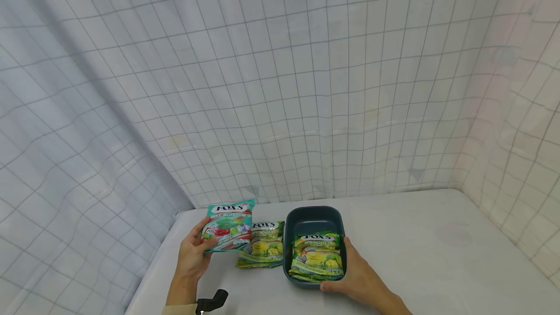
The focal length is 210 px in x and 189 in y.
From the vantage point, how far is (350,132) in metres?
0.595

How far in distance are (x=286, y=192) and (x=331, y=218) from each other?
196 mm

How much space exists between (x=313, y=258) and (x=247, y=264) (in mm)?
193

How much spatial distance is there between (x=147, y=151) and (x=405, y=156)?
0.829 m

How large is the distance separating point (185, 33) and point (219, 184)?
0.493 meters

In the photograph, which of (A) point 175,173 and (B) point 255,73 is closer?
(B) point 255,73

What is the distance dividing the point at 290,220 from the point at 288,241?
0.212 feet

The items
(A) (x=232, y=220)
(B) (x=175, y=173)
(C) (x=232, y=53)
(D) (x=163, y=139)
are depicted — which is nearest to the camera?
(C) (x=232, y=53)

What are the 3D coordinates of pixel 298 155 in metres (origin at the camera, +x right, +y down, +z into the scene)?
(0.032, -0.007, 0.668)

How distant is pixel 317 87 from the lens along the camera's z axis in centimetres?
52.8

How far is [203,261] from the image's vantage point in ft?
1.607

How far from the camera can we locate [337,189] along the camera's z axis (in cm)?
75.0

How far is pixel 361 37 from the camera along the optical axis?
0.465 meters

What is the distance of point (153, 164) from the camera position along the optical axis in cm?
69.5

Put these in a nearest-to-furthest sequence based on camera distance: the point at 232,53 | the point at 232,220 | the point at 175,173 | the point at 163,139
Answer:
the point at 232,53, the point at 232,220, the point at 163,139, the point at 175,173

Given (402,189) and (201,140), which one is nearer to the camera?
(201,140)

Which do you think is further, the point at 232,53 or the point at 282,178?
the point at 282,178

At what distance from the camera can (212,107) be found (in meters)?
0.563

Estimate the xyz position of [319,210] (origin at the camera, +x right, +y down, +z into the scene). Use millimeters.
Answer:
(93, 178, 640)

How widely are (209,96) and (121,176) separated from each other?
35.8 cm

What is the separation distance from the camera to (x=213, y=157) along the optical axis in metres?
0.670

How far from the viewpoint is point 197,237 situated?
0.535 metres

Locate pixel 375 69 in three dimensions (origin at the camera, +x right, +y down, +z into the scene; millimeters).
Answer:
(212, -239, 510)
